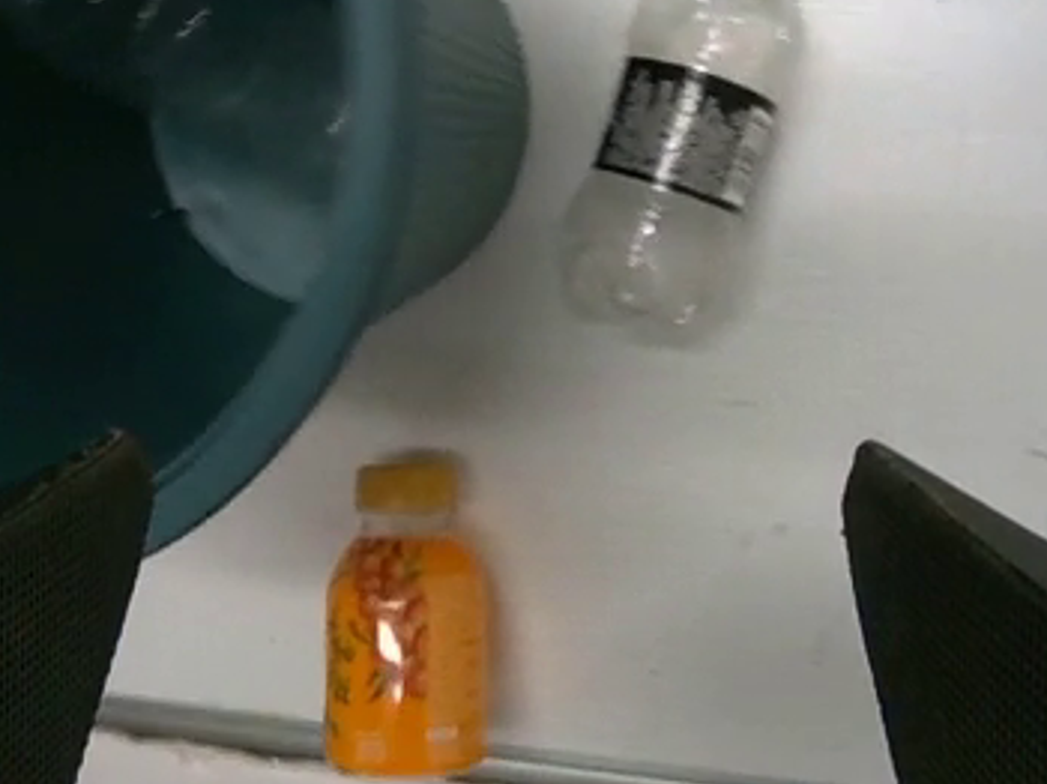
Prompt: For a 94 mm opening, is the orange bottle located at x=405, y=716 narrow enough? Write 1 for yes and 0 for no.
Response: 1

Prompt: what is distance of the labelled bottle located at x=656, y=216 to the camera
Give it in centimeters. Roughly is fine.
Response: 39

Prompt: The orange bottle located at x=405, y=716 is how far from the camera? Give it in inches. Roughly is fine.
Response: 17

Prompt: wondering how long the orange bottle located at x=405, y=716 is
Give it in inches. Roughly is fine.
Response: 5

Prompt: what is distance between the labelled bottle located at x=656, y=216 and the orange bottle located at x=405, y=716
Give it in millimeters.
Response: 206

